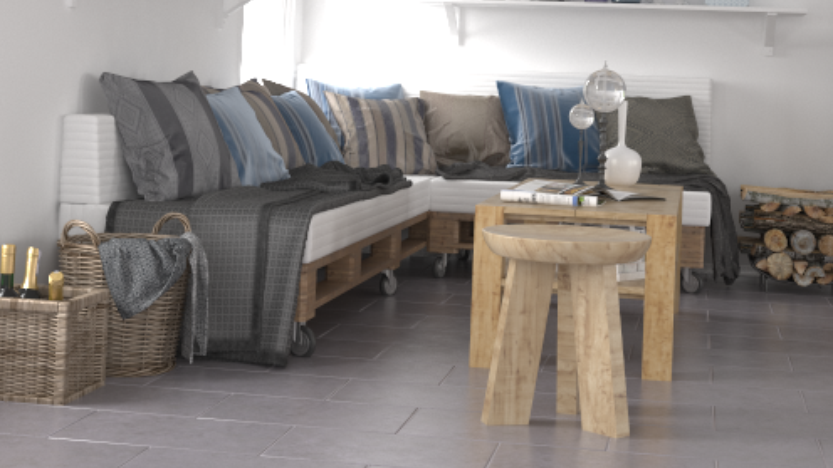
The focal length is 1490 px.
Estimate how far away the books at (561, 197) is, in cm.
469.9
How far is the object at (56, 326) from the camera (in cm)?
387.3
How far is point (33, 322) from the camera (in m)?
3.917
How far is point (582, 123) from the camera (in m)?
5.503
